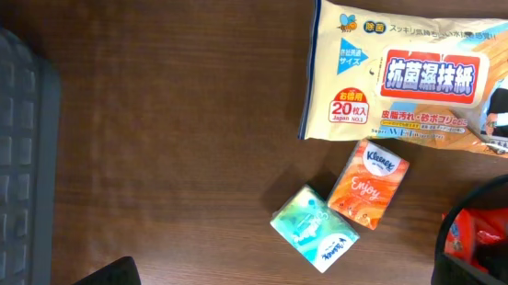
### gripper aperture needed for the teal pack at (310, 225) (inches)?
The true width of the teal pack at (310, 225) is 2.0 in.

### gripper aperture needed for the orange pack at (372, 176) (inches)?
The true width of the orange pack at (372, 176) is 2.1 in.

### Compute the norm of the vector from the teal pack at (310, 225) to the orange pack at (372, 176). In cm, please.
The distance from the teal pack at (310, 225) to the orange pack at (372, 176) is 7.7 cm.

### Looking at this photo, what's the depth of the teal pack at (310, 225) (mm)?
The z-distance from the camera to the teal pack at (310, 225) is 293 mm.

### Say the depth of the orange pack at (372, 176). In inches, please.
Looking through the camera, the orange pack at (372, 176) is about 11.3 in away.

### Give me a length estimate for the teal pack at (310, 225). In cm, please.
From one end to the other, the teal pack at (310, 225) is roughly 7.4 cm.

